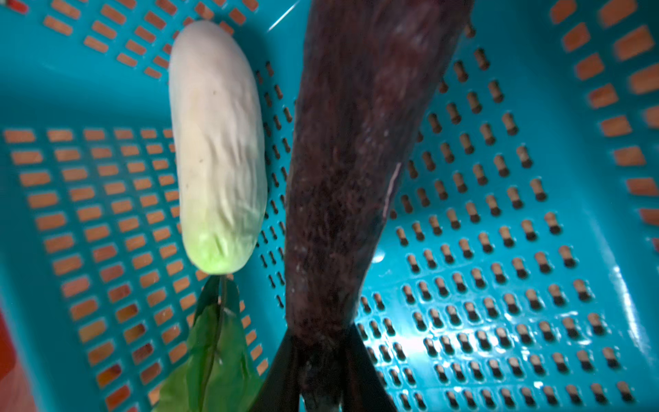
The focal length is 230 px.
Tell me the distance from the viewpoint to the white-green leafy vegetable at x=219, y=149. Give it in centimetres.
12.0 centimetres
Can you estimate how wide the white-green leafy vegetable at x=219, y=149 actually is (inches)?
1.9 inches
